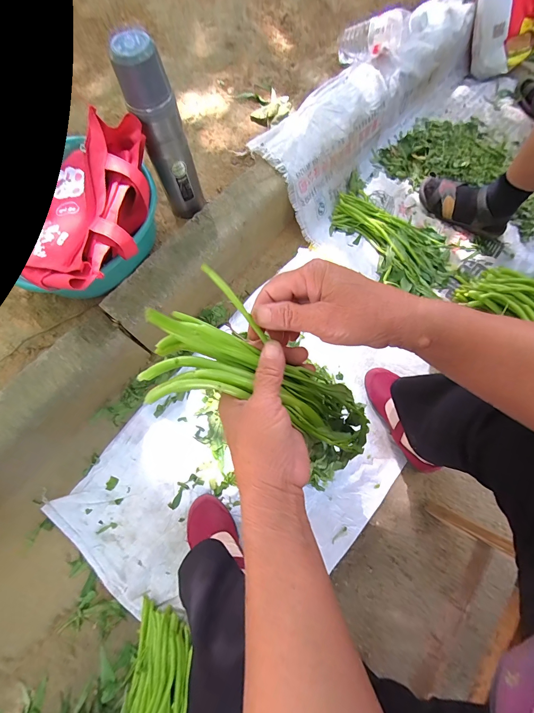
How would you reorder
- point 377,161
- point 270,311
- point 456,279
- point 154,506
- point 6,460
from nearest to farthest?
point 270,311 < point 6,460 < point 154,506 < point 456,279 < point 377,161

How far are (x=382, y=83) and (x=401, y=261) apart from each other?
17.01 inches

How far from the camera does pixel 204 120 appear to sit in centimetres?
74.5

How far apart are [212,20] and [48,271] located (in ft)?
2.786

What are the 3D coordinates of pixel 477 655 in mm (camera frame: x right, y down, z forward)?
(393, 557, 580)

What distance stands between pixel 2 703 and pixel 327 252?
1091 millimetres

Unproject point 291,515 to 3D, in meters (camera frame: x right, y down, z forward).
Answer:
(0.017, 0.111, 0.218)

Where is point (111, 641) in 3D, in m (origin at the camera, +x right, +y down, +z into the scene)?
(-0.285, 0.522, 0.572)

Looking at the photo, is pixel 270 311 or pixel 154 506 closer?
pixel 270 311

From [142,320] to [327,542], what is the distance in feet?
1.833

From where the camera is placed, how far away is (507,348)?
0.214 m

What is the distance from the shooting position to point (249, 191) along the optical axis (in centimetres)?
65.8

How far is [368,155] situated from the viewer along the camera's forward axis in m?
0.847

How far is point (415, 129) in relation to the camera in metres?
0.908

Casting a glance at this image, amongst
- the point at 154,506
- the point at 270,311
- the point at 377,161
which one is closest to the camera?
the point at 270,311

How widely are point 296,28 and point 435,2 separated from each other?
0.364 meters

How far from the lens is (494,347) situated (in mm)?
215

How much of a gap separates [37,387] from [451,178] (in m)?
1.095

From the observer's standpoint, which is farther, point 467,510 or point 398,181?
point 398,181

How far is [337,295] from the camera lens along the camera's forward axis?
22.3 centimetres

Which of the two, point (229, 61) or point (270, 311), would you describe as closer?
point (270, 311)

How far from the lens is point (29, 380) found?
0.543 m

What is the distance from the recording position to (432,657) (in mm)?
498
